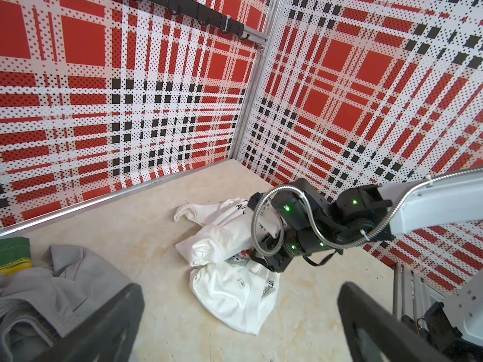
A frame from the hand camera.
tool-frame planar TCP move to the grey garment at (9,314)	left: 25.3 centimetres / down: 13.8 centimetres
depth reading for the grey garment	22.4 centimetres
